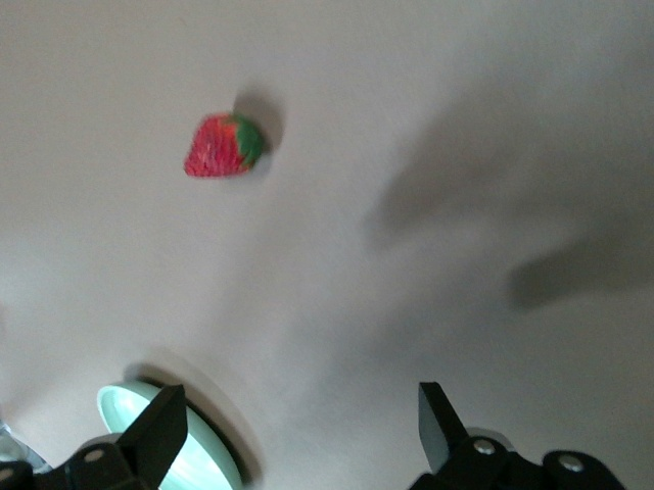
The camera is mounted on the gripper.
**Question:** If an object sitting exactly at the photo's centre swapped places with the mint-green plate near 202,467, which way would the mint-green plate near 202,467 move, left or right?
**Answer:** right

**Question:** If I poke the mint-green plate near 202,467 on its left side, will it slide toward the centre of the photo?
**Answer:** yes

